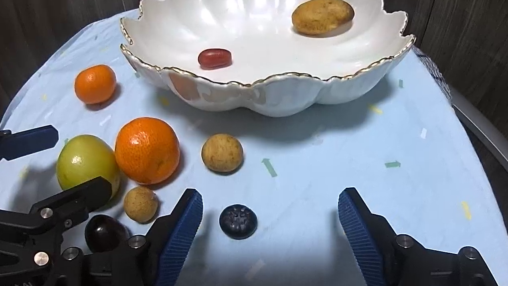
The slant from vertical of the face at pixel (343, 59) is 74°.
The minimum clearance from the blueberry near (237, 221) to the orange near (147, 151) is 4.2 centimeters.
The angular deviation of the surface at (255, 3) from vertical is 45°.
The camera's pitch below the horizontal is 51°.
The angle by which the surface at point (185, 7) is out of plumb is 29°.
